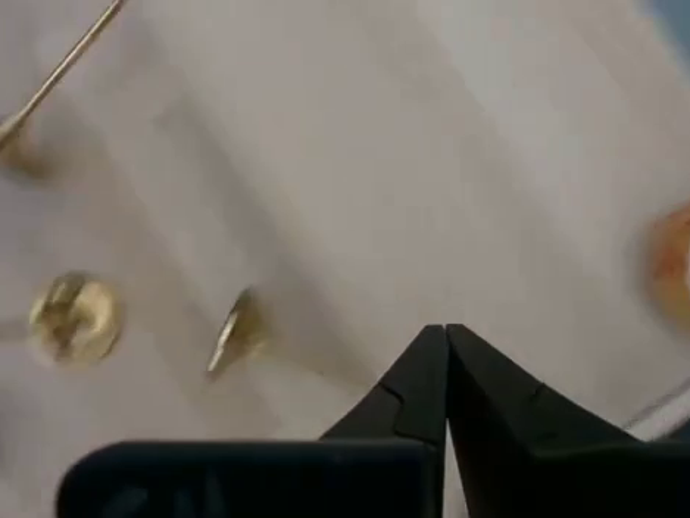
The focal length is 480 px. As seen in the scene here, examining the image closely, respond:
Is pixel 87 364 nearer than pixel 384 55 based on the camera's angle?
No

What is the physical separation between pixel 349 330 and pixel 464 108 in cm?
11.4

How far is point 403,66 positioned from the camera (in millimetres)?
218

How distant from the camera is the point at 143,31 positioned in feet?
1.276

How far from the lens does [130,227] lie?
1.261 feet

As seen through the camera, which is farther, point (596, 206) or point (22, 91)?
point (22, 91)

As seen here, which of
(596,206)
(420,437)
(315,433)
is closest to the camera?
(420,437)

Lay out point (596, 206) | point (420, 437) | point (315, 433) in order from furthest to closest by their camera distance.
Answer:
point (315, 433) → point (596, 206) → point (420, 437)

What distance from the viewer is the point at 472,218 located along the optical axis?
0.211 meters

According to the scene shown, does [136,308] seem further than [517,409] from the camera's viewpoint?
Yes

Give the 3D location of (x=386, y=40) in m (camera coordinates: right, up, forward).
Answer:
(0.019, 0.101, 0.219)

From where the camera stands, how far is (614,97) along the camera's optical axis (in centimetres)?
20.7

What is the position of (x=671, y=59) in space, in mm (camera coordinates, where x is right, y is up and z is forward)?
(151, 93, 204)

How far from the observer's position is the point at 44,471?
1.263ft

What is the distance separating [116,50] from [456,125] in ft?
1.001

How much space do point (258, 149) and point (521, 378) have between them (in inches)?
7.02

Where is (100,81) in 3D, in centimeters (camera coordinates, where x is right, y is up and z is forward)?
(-18.8, 13.8, 39.1)

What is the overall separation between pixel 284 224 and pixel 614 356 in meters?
0.161

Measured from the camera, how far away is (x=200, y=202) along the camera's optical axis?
37.9cm

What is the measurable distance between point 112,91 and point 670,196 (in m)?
0.391

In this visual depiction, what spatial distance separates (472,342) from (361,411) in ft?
0.113

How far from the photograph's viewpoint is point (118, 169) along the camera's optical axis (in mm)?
387

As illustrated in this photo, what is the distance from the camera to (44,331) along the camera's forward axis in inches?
15.15
